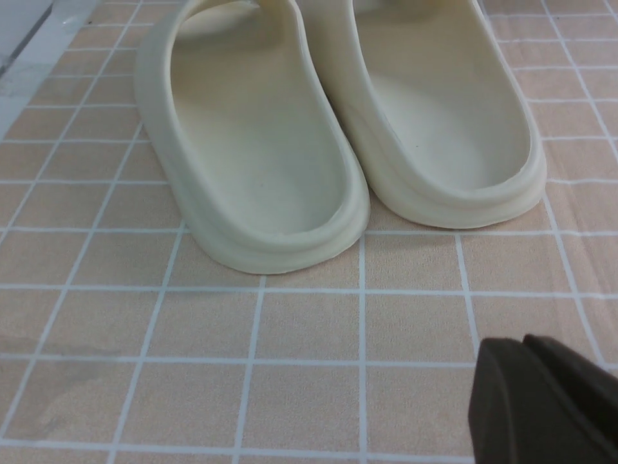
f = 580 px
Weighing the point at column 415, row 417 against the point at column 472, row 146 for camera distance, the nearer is the point at column 415, row 417.
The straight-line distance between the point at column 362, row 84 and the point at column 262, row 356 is sixteen centimetres.
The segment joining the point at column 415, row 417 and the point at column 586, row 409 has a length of fourteen centimetres.
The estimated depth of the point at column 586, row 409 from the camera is nine centimetres.
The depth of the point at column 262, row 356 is twenty-five centimetres.
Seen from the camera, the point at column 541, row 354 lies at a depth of eleven centimetres.
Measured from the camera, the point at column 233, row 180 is thirty-one centimetres away.
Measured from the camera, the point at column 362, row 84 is thirty-two centimetres away.
